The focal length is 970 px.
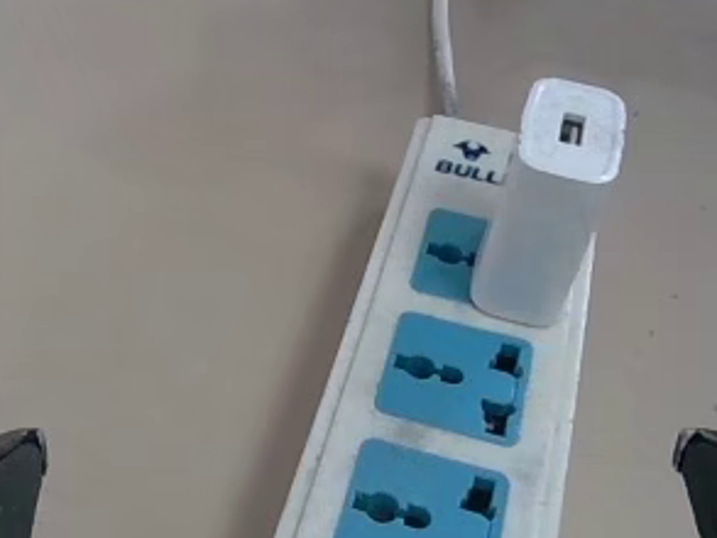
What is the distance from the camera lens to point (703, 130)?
36.7 cm

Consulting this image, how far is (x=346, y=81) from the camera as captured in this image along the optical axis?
1.180ft

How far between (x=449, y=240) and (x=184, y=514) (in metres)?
0.10

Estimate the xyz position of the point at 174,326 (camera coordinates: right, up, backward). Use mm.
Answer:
(-51, -16, -266)

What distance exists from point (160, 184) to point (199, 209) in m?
0.02

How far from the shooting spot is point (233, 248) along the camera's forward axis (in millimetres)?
292

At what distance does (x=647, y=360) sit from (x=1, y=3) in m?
0.27

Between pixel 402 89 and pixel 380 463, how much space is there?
0.625 ft

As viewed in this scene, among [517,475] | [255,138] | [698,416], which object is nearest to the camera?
[517,475]

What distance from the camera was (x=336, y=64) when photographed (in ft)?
1.20

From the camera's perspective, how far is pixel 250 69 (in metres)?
0.36

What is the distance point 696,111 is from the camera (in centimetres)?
37.6

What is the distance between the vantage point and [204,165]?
1.041ft

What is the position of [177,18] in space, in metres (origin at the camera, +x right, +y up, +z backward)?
(-0.069, 0.095, -0.377)

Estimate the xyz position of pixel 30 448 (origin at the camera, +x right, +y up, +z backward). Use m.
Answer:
(-0.033, -0.018, -0.095)

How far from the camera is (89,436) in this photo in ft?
0.77

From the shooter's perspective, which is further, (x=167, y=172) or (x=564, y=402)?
(x=167, y=172)

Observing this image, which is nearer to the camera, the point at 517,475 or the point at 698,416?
the point at 517,475

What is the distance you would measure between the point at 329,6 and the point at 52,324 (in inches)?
7.55

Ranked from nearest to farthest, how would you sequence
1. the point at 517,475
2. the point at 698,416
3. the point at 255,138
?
the point at 517,475
the point at 698,416
the point at 255,138

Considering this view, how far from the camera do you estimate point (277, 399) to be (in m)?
0.25

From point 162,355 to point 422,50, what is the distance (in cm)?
17.8

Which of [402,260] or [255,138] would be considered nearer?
[402,260]
